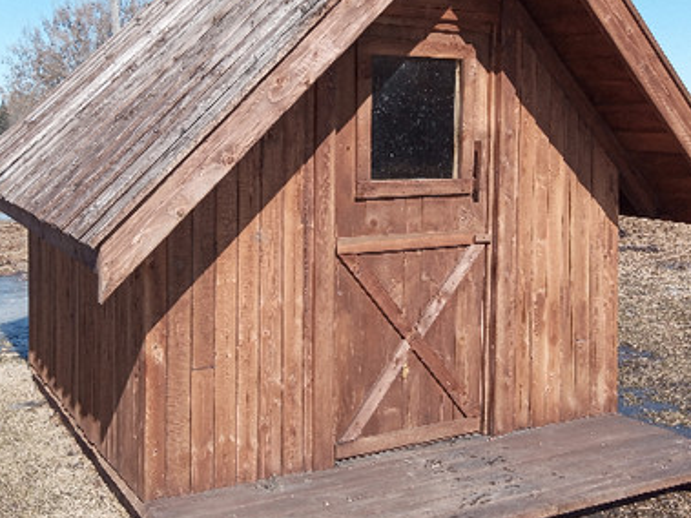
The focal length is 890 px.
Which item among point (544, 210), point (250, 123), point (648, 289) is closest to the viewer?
point (250, 123)

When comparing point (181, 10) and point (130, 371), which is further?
point (181, 10)

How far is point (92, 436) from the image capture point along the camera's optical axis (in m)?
6.76

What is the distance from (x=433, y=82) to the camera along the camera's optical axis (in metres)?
6.06

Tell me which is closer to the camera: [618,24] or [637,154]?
[618,24]

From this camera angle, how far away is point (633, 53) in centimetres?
558

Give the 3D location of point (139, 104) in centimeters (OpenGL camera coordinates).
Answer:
(-128, 96, -550)

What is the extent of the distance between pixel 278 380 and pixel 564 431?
231 centimetres

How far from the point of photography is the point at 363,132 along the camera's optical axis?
5.78 metres

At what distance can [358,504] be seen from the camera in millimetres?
5231

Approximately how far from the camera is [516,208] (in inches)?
252

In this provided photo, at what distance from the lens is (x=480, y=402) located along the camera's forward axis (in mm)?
6533

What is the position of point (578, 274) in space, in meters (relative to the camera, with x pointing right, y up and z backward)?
(1.78, -0.11, -6.78)

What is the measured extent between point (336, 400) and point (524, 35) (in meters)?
2.85

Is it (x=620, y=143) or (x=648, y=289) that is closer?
(x=620, y=143)

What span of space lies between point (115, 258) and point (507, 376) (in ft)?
11.2

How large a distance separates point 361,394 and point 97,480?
217 centimetres

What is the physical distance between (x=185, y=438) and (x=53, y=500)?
159 centimetres

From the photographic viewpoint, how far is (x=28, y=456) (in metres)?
7.17

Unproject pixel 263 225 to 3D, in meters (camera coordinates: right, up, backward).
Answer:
(-0.51, 0.21, -5.48)

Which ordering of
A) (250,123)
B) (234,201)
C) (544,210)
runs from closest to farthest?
(250,123) < (234,201) < (544,210)

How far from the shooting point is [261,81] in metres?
4.33

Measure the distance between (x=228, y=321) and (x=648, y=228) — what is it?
57.0ft
